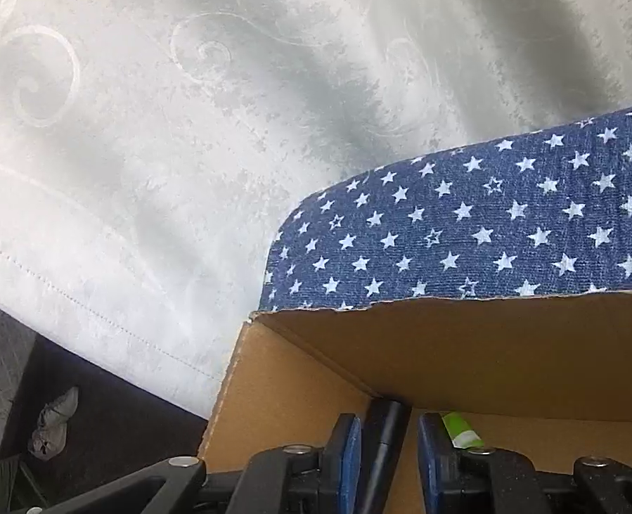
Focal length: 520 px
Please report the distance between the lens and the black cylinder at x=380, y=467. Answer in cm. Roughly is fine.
Roughly 25 cm.
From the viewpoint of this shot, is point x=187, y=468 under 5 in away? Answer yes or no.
Yes
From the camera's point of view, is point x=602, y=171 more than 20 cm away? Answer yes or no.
Yes
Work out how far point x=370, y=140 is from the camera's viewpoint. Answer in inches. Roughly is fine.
I'd say 20 in.
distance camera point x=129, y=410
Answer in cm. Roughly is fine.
I'd say 146 cm.
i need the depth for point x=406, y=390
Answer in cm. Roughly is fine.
It's 25 cm away.
